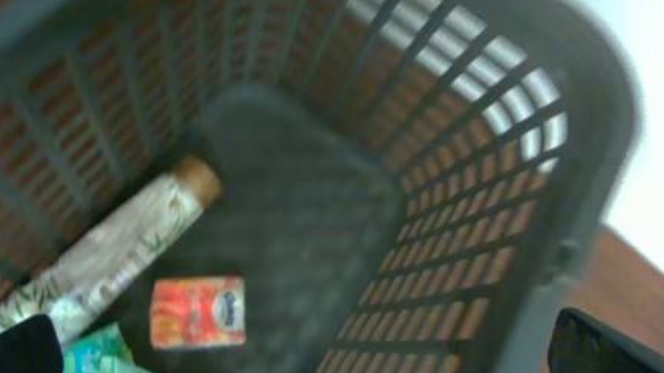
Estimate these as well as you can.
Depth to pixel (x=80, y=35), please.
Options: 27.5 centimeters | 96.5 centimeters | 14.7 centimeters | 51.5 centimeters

27.5 centimeters

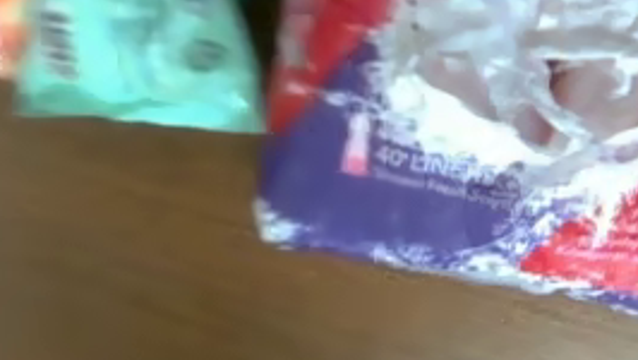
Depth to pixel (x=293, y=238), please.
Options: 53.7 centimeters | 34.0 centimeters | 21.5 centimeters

21.5 centimeters

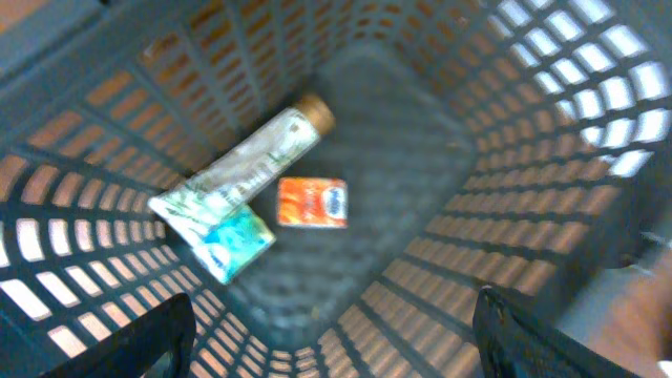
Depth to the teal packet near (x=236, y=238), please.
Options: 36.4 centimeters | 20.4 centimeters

36.4 centimeters

